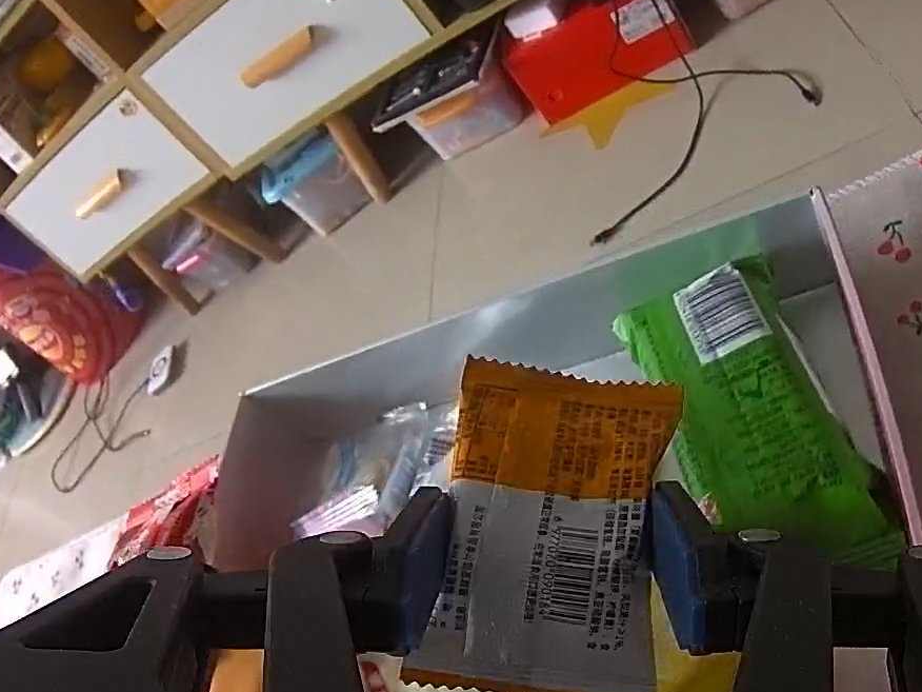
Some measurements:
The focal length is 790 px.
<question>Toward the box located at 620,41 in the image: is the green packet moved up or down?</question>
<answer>Up.</answer>
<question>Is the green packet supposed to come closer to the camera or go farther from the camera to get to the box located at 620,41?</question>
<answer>Farther.</answer>
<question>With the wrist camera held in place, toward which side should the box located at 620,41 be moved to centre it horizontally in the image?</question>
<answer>Left.</answer>
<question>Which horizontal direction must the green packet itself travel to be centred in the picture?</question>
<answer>Left.</answer>
